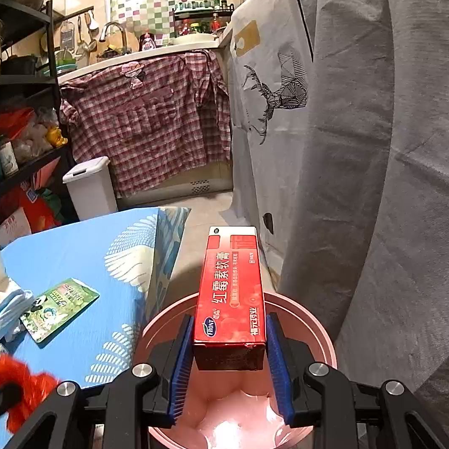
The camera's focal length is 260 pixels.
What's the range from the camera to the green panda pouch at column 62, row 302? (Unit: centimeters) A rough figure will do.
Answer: 32
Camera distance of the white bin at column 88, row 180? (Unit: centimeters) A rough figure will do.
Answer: 95
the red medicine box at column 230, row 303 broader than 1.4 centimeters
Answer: Yes
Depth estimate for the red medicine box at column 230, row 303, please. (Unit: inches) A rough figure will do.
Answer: 5
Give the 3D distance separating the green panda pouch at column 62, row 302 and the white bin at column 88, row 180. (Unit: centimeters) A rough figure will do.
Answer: 84
